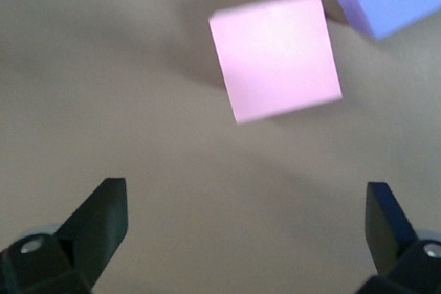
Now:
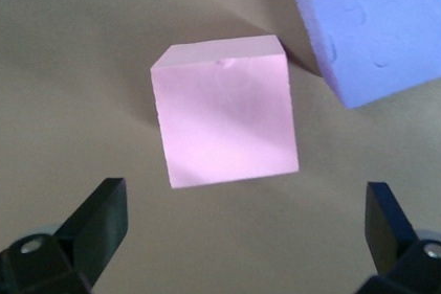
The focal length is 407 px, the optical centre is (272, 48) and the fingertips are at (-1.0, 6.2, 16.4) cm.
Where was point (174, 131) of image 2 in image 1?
[234, 70]
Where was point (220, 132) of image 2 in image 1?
[273, 69]
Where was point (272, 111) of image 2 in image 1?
[314, 46]
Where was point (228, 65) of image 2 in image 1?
[274, 11]
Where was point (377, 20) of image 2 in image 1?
out of view
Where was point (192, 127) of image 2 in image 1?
[248, 66]
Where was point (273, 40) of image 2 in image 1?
out of view
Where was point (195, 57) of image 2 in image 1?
[244, 7]
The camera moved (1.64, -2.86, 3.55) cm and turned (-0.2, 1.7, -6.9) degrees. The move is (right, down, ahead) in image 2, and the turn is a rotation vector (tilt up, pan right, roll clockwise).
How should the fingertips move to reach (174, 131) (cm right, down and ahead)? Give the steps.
In image 1: (234, 70)
Lens distortion: small
Without the rotation = (234, 70) rotated by (0.2, -1.7, 6.9) degrees = (220, 63)
Parallax in y = 63 − 131 = -68 px
Pixels from centre = 63 − 48 = 15 px
Depth = (focal length × move down − pixels from centre × move ahead) ÷ parallax = (407 × (-2.86) − 15 × 3.55) ÷ (-68) = (-1164.02 − 53.25) ÷ (-68) = -1217.27 ÷ (-68) = 17.9 cm
Right of the camera = (x − centre x) × depth ÷ focal length = (174 − 272) × 17.9 ÷ 407 = -4.3 cm
Down from the camera = (y − centre y) × depth ÷ focal length = (131 − 48) × 17.9 ÷ 407 = 3.7 cm
From the fingertips = (right, down, depth) − fingertips = (-4.3, 3.7, 17.9) − (-1.0, 6.2, 16.4) = (-3.3, -2.5, 1.5) cm
Between the fingers? no
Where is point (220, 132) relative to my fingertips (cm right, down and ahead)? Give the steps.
In image 1: (273, 69)
Lens distortion: small
Without the rotation = (273, 69) rotated by (0.2, -1.7, 6.9) degrees = (259, 67)
Parallax in y = 67 − 132 = -65 px
Pixels from centre = 67 − 48 = 19 px
Depth = (focal length × move down − pixels from centre × move ahead) ÷ parallax = (407 × (-2.86) − 19 × 3.55) ÷ (-65) = (-1164.02 − 67.45) ÷ (-65) = -1231.47 ÷ (-65) = 18.9 cm
Right of the camera = (x − centre x) × depth ÷ focal length = (220 − 272) × 18.9 ÷ 407 = -2.4 cm
Down from the camera = (y − centre y) × depth ÷ focal length = (132 − 48) × 18.9 ÷ 407 = 3.9 cm
From the fingertips = (right, down, depth) − fingertips = (-2.4, 3.9, 18.9) − (-1.0, 6.2, 16.4) = (-1.4, -2.3, 2.5) cm
Between the fingers? no
